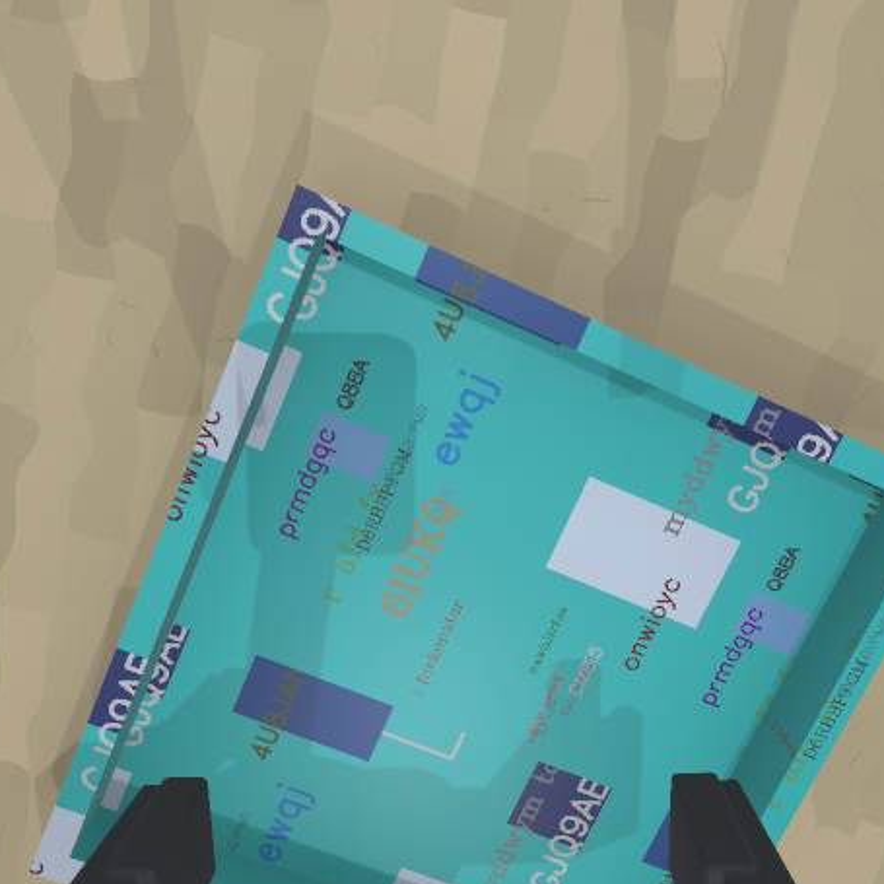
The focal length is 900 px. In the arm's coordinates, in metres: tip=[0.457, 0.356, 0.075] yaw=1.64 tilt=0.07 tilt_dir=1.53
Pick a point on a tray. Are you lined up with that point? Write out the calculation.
Tray: pixel (484, 605)
Spot straight below the gripper: (433, 608)
Error right in the picture ≈ 0.013 m
Error up in the picture ≈ 0.000 m
Picture right, in the arm's axes = (cos(yaw), sin(yaw)) = (cos(1.64), sin(1.64)) = (-0.069, 0.998)
Picture up, in the arm's axes = (-sin(yaw), cos(yaw)) = (-0.998, -0.069)
Move = error right × picture right + error up × picture up = 0.013 × (-0.069, 0.998) + 0.000 × (-0.998, -0.069) = (-0.001, 0.013) m
New position = tip + move = (0.457, 0.356) + (-0.001, 0.013) = (0.456, 0.369) m
Length of the move = √((-0.001)² + 0.013²) = 0.013 m
Lined up (within 0.02 m)? 0.013 < 0.02, so yes
